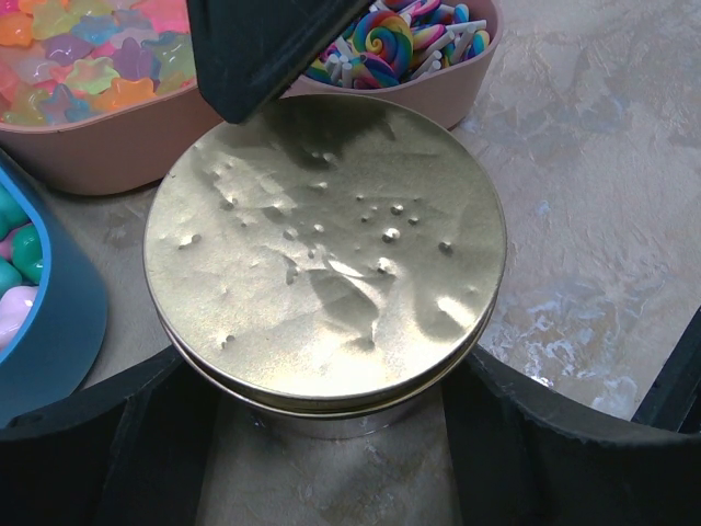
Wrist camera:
### What is the fingertip distance to the round gold tin at (330, 247), in cm?
about 6.4cm

